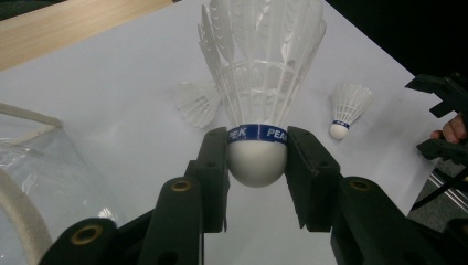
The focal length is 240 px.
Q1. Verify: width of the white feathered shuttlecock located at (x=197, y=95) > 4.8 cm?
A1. Yes.

